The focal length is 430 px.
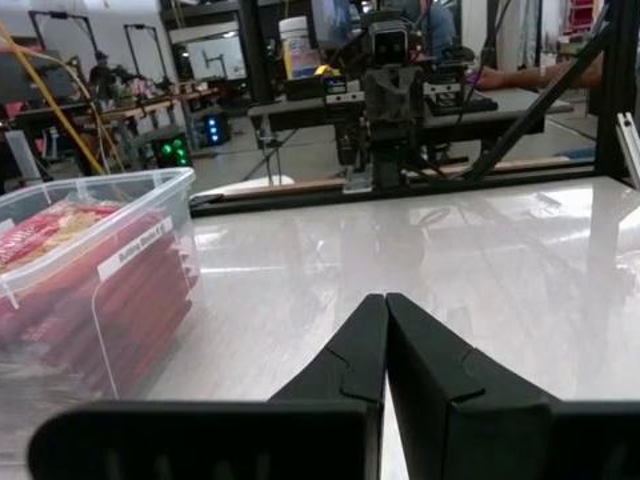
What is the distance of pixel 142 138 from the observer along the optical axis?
16.065 ft

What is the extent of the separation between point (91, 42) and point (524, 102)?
199.13 inches

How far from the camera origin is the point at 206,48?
5270 mm

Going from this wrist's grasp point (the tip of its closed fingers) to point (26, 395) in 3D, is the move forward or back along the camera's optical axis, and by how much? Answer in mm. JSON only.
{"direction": "forward", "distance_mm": 174}

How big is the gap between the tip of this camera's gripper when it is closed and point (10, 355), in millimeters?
259

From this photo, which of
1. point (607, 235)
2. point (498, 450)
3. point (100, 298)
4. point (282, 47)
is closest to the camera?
point (498, 450)

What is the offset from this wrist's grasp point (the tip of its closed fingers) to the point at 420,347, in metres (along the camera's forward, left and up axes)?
(-0.034, 0.000, 0.001)

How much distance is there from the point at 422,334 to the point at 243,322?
15.46 inches

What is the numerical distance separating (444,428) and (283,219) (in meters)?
0.682

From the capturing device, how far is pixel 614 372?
305 millimetres

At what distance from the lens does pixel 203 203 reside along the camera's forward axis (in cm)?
83.8

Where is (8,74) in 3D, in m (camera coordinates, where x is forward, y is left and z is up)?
(4.022, 2.764, 1.480)

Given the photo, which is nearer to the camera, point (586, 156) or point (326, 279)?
point (326, 279)

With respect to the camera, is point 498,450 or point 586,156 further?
point 586,156

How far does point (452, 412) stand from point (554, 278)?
0.444m

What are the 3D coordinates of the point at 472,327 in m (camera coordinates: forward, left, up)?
(0.384, -0.140, -0.080)

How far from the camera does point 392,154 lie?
0.733 meters

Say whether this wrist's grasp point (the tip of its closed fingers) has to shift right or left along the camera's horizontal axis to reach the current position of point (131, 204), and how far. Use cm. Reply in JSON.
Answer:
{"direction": "left", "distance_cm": 16.5}

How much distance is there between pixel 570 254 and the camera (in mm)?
475

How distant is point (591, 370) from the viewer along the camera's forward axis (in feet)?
1.022

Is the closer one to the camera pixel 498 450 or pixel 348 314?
pixel 498 450

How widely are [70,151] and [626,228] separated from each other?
16.149 feet

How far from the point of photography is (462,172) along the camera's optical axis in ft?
2.485

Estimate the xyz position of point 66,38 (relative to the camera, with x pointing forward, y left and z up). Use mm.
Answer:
(4701, 2656, 2122)

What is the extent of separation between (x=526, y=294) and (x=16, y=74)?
193.76 inches

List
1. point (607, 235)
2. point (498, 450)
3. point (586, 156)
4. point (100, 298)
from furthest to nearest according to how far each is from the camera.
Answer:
point (586, 156), point (607, 235), point (100, 298), point (498, 450)

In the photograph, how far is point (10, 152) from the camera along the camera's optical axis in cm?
399.1
